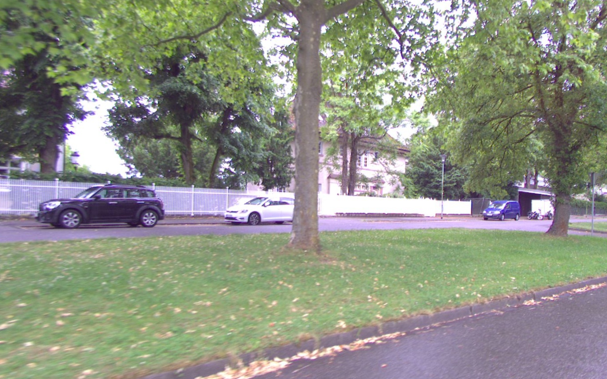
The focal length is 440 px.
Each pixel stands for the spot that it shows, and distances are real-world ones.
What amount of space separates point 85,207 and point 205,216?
8936 millimetres

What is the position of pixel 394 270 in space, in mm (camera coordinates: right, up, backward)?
(1791, -1524, -8415)

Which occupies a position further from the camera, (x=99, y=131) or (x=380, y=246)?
(x=99, y=131)

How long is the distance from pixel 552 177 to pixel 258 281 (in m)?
14.9

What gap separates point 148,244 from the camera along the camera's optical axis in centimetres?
1017

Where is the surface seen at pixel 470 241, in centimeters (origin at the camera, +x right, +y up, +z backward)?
(546, -162, -1394)

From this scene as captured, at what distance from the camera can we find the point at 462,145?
54.9 ft

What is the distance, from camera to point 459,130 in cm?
1722

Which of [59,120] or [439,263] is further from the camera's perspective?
[59,120]

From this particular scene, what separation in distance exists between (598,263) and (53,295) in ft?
38.9

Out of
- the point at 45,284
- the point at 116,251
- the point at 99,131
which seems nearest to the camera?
the point at 45,284

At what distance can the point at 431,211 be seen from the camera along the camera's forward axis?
40.2m

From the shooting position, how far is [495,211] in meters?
37.5

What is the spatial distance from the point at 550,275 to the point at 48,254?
32.4 ft

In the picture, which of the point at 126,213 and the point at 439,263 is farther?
the point at 126,213

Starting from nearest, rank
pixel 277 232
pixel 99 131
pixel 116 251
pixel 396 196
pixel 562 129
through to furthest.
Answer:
pixel 116 251 → pixel 277 232 → pixel 562 129 → pixel 99 131 → pixel 396 196

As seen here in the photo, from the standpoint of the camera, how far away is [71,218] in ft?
51.8

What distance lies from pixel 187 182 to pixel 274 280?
20232mm

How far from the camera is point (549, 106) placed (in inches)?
653

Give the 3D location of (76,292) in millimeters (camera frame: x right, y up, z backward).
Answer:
(-3037, -1347, -6126)

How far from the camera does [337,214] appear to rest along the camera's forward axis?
1220 inches

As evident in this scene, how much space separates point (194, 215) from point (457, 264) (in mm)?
17311

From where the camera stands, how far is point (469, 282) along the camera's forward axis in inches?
307
